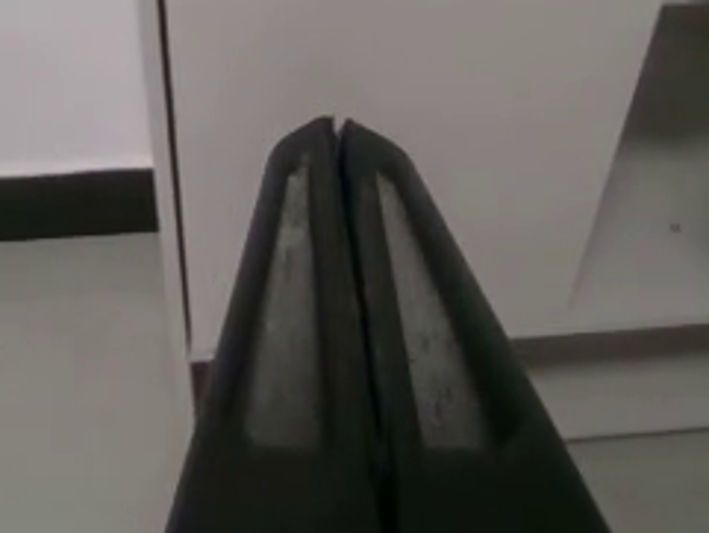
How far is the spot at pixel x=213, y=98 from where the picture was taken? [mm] About 481 mm.
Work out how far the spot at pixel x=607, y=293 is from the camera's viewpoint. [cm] About 72.4 cm.
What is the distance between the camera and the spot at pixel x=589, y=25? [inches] About 19.8 in.
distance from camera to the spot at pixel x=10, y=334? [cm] About 82.4 cm.
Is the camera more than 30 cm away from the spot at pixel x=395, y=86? Yes.
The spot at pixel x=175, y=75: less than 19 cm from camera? No.
